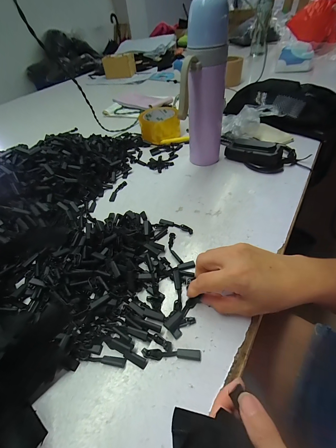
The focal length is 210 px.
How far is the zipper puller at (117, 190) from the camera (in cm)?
41.4
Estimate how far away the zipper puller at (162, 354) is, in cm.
21.7
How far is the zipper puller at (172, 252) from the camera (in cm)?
30.7
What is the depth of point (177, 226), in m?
0.332
